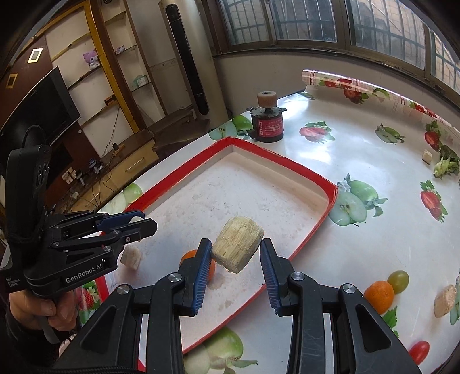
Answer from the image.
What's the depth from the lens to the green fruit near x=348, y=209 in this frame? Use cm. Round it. Approx. 19 centimetres
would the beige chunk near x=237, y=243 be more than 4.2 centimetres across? No
